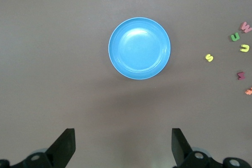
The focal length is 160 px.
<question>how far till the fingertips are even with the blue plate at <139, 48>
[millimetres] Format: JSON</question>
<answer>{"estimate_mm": 386}</answer>
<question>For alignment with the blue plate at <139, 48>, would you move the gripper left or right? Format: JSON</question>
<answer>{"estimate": "right"}</answer>
